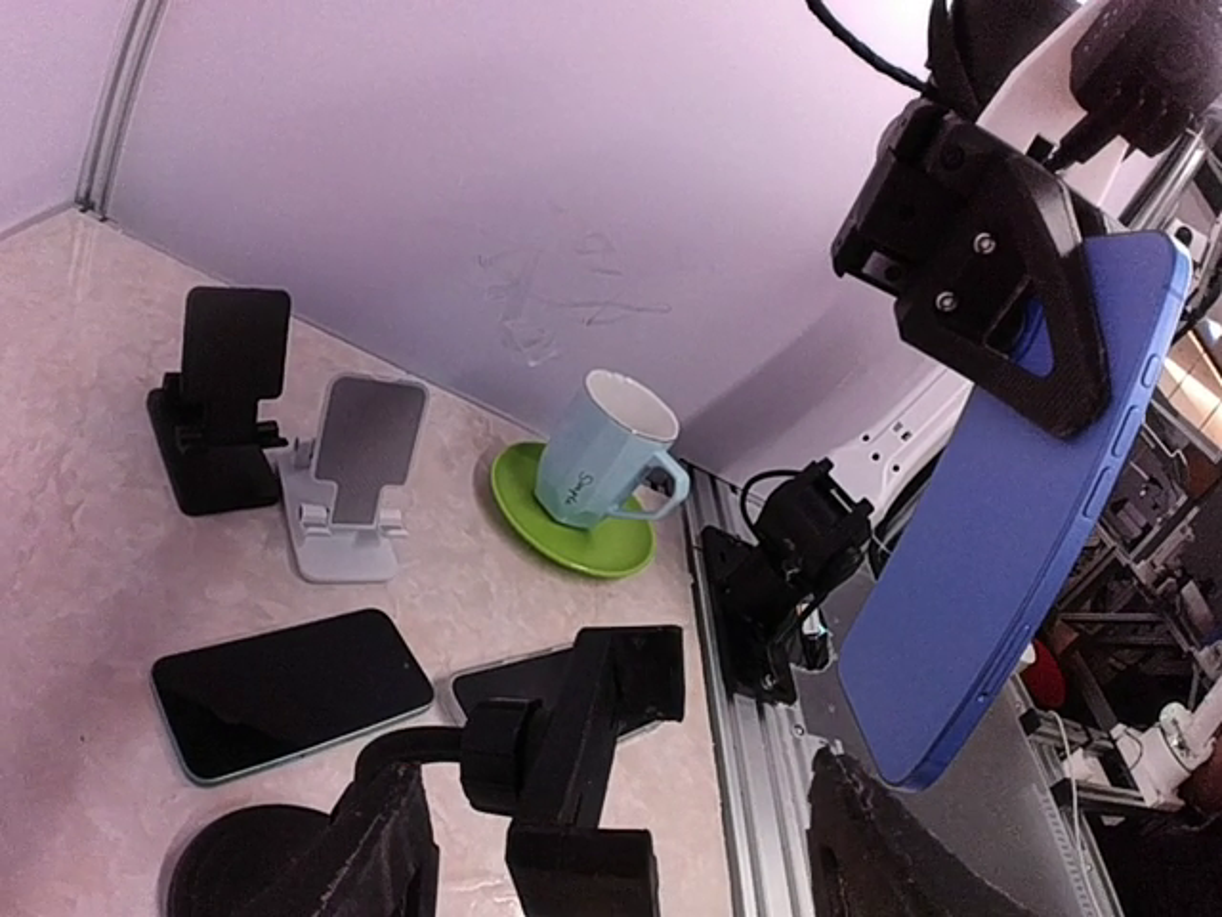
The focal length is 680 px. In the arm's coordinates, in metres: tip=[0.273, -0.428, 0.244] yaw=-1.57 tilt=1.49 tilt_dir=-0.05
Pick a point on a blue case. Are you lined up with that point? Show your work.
Blue case: pixel (1007, 514)
Spot straight below the gripper: (584, 825)
Offset right in the picture: about 0.075 m
Offset up in the picture: about 0.057 m
Picture right, in the arm's axes = (cos(yaw), sin(yaw)) = (cos(-1.57), sin(-1.57)) = (0.001, -1.000)
Picture up, in the arm's axes = (-sin(yaw), cos(yaw)) = (1.000, 0.001)
Move = offset right * picture right + offset up * picture up = 0.075 * (0.001, -1.000) + 0.057 * (1.000, 0.001) = (0.057, -0.075) m
Goal = tip + move = (0.273, -0.428) + (0.057, -0.075) = (0.330, -0.503) m
Distance to move = sqrt(0.057^2 + (-0.075)^2) = 0.094 m
Lined up (within 0.02 m)? 0.094 >= 0.02, so no
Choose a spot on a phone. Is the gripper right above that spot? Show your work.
Phone: pixel (260, 702)
Spot straight below the gripper: (584, 825)
Offset right in the picture: about -0.078 m
Offset up in the picture: about 0.131 m
Picture right, in the arm's axes = (cos(yaw), sin(yaw)) = (cos(-1.57), sin(-1.57)) = (0.001, -1.000)
Picture up, in the arm's axes = (-sin(yaw), cos(yaw)) = (1.000, 0.001)
Move = offset right * picture right + offset up * picture up = -0.078 * (0.001, -1.000) + 0.131 * (1.000, 0.001) = (0.131, 0.078) m
Goal = tip + move = (0.273, -0.428) + (0.131, 0.078) = (0.404, -0.350) m
Distance to move = sqrt(0.131^2 + 0.078^2) = 0.152 m
Lined up (within 0.02 m)? 0.152 >= 0.02, so no
